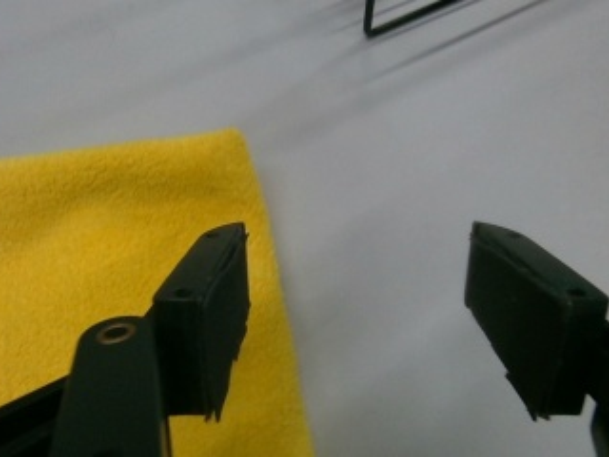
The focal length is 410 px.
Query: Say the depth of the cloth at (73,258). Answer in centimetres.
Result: Roughly 16.4 centimetres
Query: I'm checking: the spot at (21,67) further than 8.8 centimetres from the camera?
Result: Yes
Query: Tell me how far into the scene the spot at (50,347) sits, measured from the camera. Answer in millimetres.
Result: Roughly 148 millimetres
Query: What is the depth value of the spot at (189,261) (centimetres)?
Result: Roughly 8.4 centimetres
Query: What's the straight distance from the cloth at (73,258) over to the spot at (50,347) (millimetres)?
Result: Roughly 35 millimetres
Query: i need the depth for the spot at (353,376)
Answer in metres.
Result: Roughly 0.144 metres
